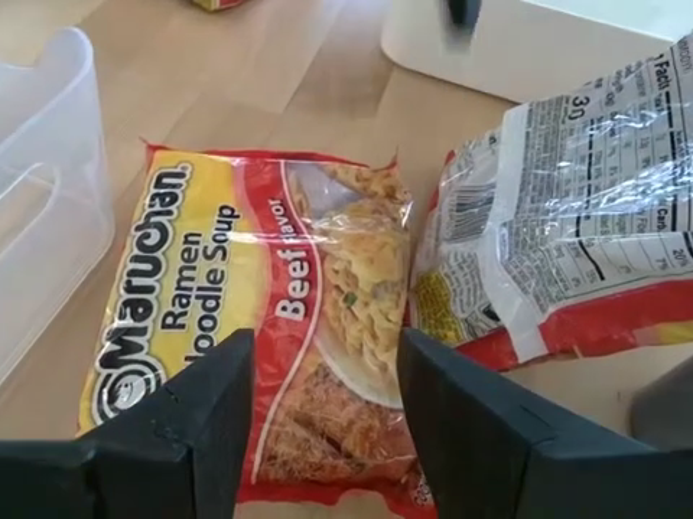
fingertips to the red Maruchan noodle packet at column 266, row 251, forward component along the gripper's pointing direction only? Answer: approx. 6 centimeters
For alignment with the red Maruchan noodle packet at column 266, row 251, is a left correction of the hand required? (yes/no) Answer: yes
